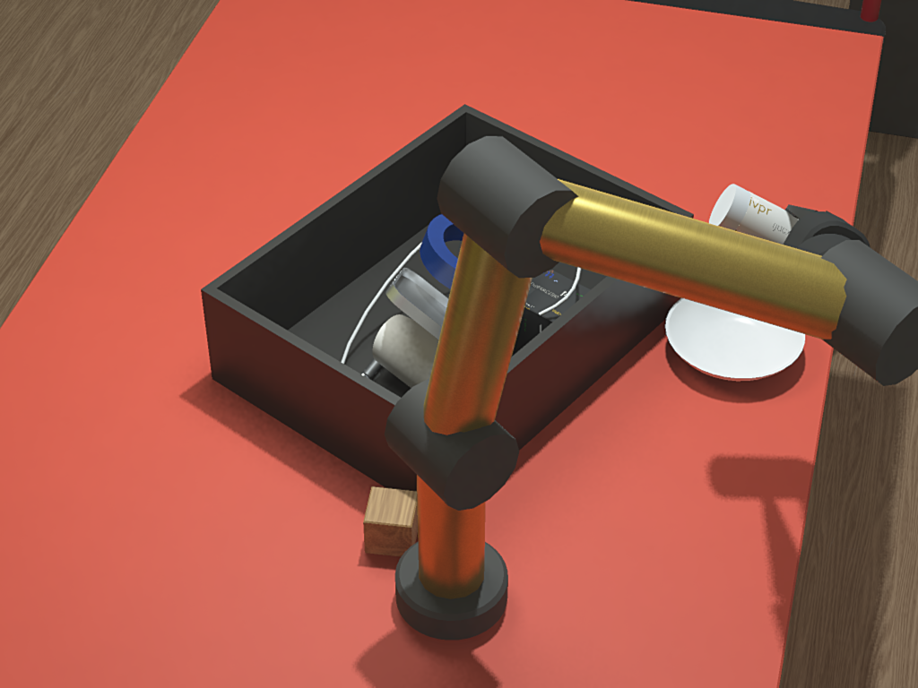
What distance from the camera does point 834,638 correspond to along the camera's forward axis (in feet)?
8.305

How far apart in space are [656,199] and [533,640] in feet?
1.655

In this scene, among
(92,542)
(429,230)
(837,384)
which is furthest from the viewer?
(837,384)

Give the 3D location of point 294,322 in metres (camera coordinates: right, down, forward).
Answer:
(-0.171, -0.023, 1.865)

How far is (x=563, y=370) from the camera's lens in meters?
1.738

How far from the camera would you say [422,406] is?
1453 millimetres

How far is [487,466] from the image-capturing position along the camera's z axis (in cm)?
144.6

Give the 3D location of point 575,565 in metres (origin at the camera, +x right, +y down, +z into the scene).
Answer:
(0.105, 0.202, 1.634)

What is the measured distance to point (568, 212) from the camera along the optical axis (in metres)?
1.314

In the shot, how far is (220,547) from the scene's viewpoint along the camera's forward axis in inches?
64.91

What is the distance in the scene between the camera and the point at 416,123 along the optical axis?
2.135m

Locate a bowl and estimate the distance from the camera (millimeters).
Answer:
(730, 342), 1848 millimeters

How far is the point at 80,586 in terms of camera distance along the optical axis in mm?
1615

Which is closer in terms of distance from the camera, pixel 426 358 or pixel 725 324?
pixel 426 358

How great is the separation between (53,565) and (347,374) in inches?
12.53

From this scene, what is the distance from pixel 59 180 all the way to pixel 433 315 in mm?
1729

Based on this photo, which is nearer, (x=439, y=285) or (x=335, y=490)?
(x=335, y=490)

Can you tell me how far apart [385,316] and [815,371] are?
1.458 ft
